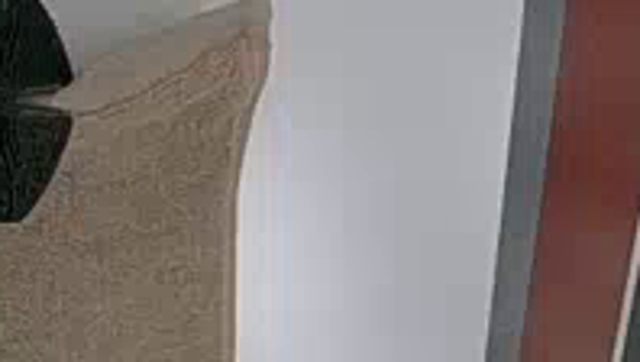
Query: What distance is point (266, 340) from the camera at, in meters? Number only.
Result: 0.35
Query: Need the closer of point (580, 253) and point (570, 24) to the camera.
Result: point (570, 24)
Query: How far off is point (463, 37) from whoever took this picture, in meters? Number only.
Result: 0.38
Query: Range to point (457, 282), in meters? Number only.
Result: 0.45
Query: What's the z-distance of point (570, 266) from the camera, in meters? Number only.
Result: 2.63
